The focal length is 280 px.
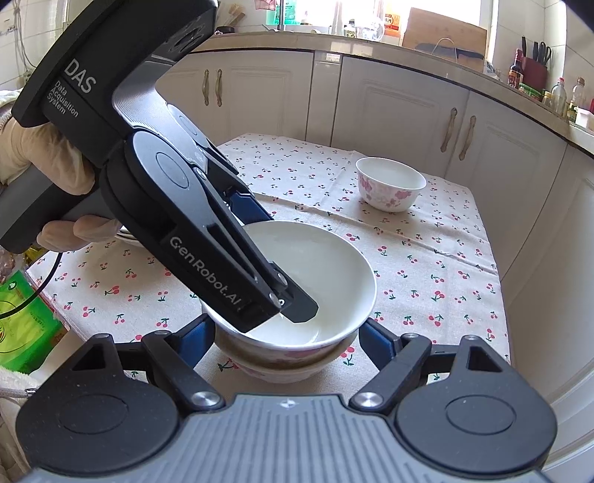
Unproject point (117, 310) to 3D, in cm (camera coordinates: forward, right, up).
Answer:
(22.3, -16.3, -5.3)

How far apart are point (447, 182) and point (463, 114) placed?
0.965 ft

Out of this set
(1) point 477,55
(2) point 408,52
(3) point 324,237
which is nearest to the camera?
(3) point 324,237

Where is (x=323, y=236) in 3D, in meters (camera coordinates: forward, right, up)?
(0.189, 0.023, 0.013)

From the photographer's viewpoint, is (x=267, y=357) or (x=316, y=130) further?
(x=316, y=130)

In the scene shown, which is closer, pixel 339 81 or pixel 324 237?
pixel 324 237

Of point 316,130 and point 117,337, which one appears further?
point 316,130

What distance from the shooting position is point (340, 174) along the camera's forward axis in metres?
0.48

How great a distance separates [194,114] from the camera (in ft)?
3.07

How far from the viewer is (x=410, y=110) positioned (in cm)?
66.0

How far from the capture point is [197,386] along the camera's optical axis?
62 mm

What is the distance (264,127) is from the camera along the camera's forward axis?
87.4 cm

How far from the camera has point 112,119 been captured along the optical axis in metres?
0.07

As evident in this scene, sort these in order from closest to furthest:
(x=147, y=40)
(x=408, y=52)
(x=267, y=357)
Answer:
(x=147, y=40) → (x=267, y=357) → (x=408, y=52)

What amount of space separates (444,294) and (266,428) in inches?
10.99

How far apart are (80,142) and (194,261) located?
6.1 centimetres

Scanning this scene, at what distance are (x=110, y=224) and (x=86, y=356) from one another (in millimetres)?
72

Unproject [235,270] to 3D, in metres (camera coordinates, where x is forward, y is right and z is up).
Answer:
(0.087, -0.017, -0.005)

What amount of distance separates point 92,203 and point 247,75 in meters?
0.89

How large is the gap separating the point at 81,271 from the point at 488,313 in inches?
18.39

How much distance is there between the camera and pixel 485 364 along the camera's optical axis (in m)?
0.07

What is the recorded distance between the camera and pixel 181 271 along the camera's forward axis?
0.264 ft

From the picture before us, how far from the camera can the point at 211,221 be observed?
0.295 ft
